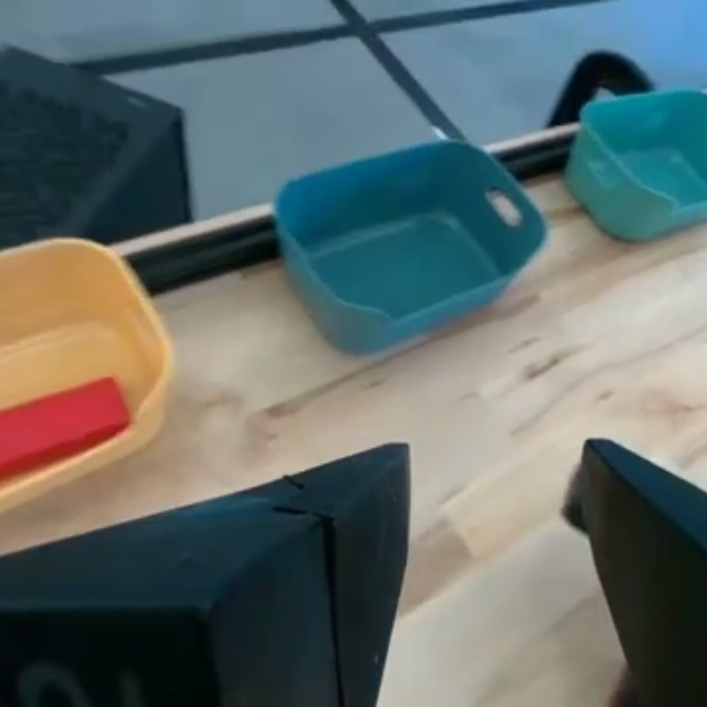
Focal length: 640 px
(1) Tell me if the gripper is on the right or left side of the teal bin located at [607, 187] as shown in the photo.
Solution: left
(2) The teal bin located at [607, 187]: which way does the orange bin located at [116, 295] have to move to get there, right or left?
Solution: right
(3) For reaching the teal bin located at [607, 187], does the orange bin located at [116, 295] go up or down in the picture?
Solution: up
(4) Which way across the photo must the blue bin located at [317, 197] be dragged so that it reaches the teal bin located at [607, 187]? Answer right or left.
Solution: right
(5) The teal bin located at [607, 187] doesn't move, so does the orange bin located at [116, 295] have to travel farther from the camera or closer to the camera to get to it?
Solution: farther
